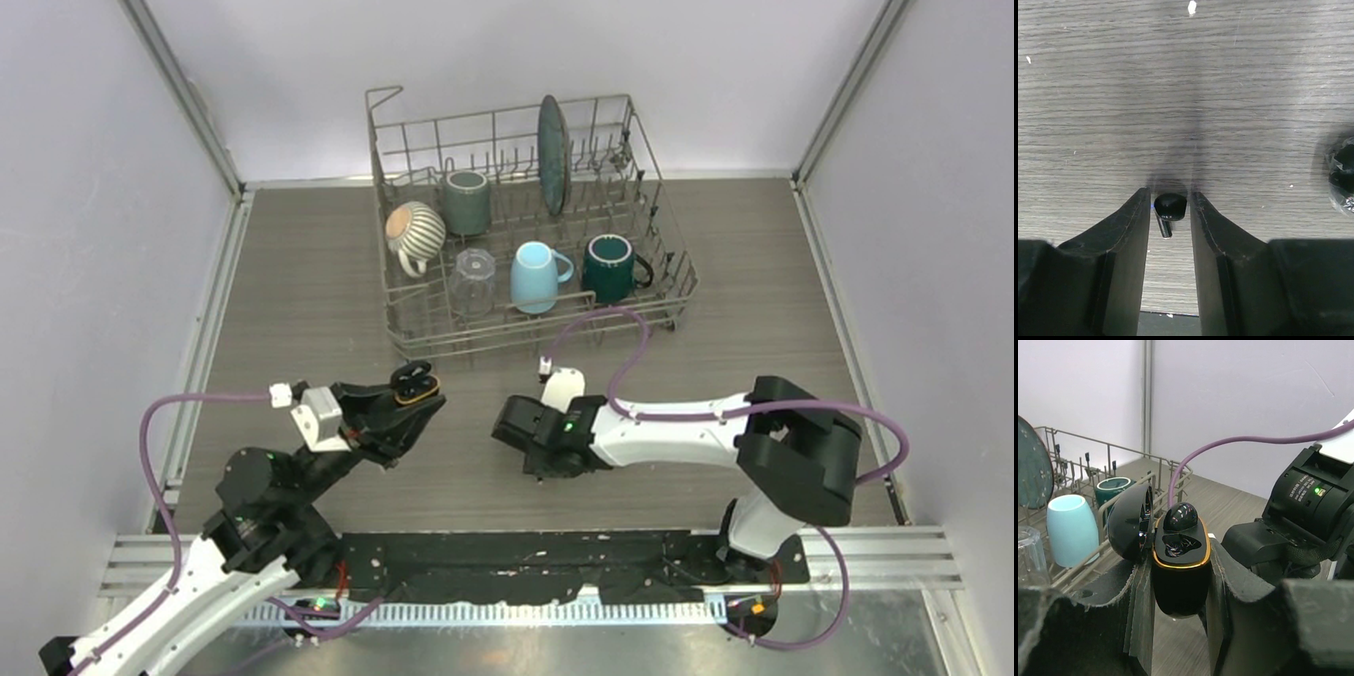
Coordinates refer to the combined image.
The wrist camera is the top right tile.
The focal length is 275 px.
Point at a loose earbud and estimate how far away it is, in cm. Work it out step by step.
Pixel: (1170, 204)
Edge pixels: (1156, 215), (1184, 215)
Span in the image = 1184 - 1156 = 28 px
True span ≈ 1.5 cm
Depth = focal length * true span / span in the image = 275 * 1.5 / 28 = 14.7 cm
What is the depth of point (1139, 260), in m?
0.106
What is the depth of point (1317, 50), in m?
0.112
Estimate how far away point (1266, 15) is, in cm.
10.9
